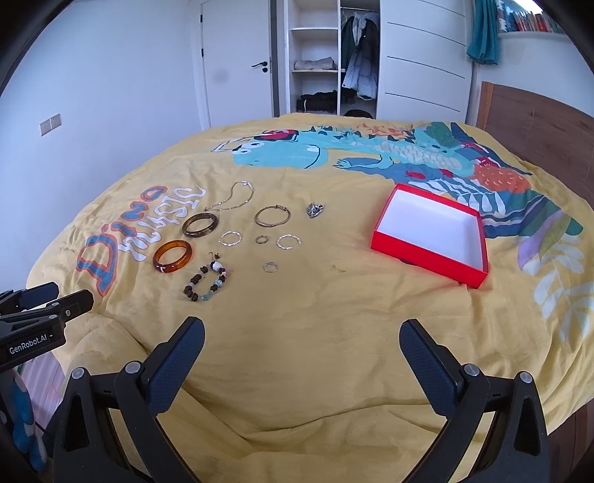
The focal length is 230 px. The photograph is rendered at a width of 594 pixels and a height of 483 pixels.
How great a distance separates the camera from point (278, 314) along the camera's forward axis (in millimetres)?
280

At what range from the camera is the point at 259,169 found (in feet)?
1.990

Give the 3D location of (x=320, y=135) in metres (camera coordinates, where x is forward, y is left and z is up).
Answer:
(0.859, -0.074, 0.491)

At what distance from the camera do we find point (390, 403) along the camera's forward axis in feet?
0.630

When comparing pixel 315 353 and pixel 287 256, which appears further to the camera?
pixel 287 256

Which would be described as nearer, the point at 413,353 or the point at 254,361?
the point at 413,353

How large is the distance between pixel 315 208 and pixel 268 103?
191.3 cm

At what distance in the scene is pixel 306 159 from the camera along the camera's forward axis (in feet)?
2.162

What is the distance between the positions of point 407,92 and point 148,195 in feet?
5.568

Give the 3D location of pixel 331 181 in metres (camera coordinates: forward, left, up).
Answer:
(0.543, -0.072, 0.176)

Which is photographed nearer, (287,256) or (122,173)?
(287,256)

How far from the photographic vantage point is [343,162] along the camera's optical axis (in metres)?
0.642

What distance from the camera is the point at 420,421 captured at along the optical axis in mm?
168

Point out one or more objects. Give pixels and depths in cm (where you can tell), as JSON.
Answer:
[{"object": "open wardrobe", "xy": [334, 60], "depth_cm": 133.6}, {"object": "wooden headboard", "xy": [538, 123]}]

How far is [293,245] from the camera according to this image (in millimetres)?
380

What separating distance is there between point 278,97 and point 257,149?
1.561 m

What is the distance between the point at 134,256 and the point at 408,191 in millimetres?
579

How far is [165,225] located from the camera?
0.416 metres
